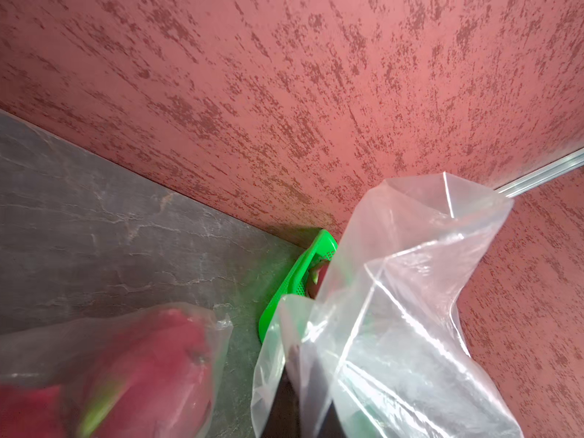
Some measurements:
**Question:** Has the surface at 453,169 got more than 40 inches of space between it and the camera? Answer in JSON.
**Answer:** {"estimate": false}

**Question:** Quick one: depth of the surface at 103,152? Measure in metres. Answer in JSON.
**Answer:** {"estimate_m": 0.325}

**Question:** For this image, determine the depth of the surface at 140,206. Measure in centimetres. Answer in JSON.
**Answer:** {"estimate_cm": 32.1}

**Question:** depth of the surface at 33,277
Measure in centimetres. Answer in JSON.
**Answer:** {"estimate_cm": 20.9}

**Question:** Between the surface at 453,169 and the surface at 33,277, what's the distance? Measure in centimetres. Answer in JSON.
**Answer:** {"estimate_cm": 70.6}

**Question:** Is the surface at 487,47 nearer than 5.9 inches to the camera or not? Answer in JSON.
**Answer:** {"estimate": false}

